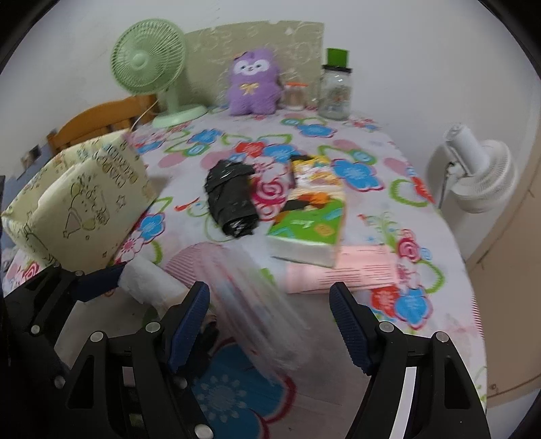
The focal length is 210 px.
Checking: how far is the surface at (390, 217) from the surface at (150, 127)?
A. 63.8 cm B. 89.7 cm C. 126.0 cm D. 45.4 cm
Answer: A
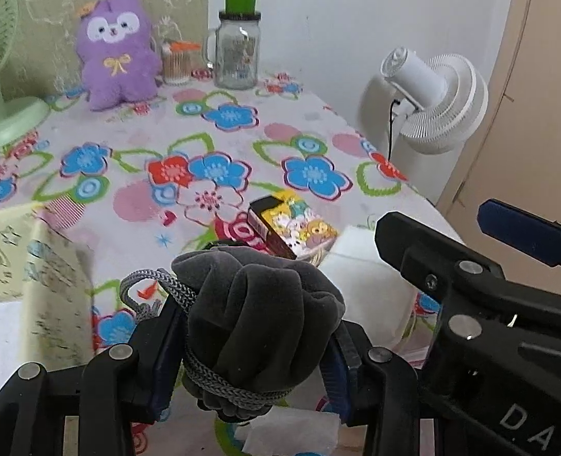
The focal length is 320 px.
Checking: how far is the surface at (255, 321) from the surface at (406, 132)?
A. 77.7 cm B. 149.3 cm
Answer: A
